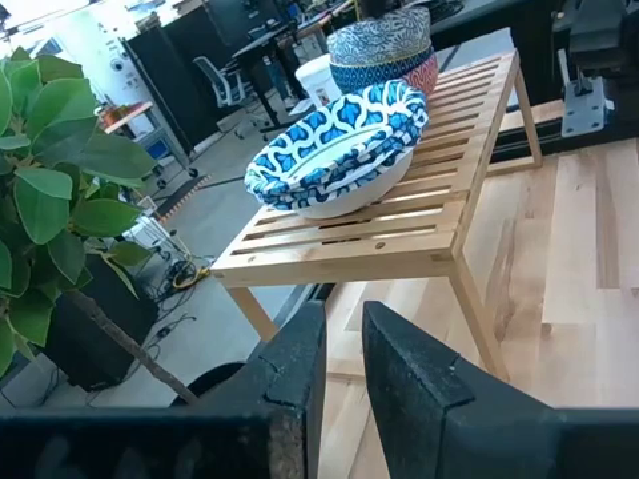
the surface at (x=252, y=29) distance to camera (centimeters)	463.7
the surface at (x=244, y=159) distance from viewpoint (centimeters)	486.1
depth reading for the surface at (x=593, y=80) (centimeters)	70.4
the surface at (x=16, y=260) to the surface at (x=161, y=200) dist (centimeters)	485.2
